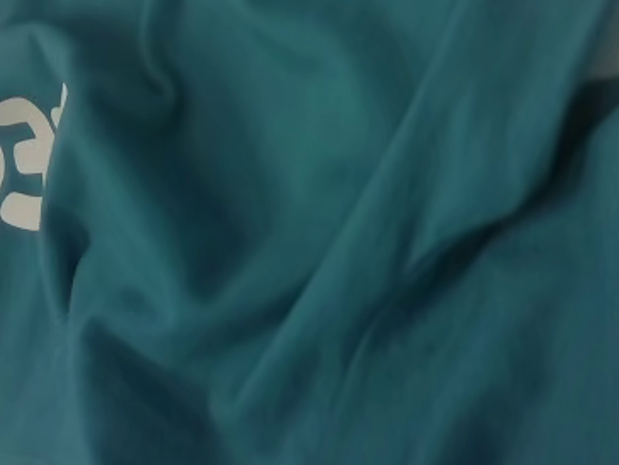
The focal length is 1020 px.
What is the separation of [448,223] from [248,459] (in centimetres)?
9.1

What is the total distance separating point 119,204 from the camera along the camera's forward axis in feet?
0.97

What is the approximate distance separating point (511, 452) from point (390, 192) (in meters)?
0.06

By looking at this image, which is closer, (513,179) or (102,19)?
(513,179)

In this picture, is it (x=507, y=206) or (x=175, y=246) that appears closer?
(x=507, y=206)

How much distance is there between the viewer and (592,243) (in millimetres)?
217

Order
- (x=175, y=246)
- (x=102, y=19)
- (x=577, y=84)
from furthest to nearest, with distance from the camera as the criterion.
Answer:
(x=102, y=19) → (x=175, y=246) → (x=577, y=84)

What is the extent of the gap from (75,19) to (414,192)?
186 mm

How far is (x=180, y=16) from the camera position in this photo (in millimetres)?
322

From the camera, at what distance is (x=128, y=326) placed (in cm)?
29.3

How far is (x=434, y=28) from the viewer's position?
0.822ft

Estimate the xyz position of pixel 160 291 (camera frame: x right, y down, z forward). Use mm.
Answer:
(-42, 16, 288)

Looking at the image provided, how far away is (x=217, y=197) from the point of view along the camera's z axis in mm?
291

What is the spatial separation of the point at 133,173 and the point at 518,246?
120 millimetres

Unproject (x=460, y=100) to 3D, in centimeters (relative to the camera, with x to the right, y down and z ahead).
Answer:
(3.4, -3.0, 23.0)

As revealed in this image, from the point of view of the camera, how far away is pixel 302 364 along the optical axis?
0.841 ft

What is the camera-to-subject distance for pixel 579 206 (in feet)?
0.72

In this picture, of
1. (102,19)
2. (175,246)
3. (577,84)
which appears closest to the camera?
(577,84)

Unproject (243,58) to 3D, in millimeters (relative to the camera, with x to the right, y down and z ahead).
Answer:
(-19, -51, 297)

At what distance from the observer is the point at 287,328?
0.851 feet

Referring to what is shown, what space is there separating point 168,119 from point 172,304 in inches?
2.32

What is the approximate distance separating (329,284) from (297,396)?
1.30 inches
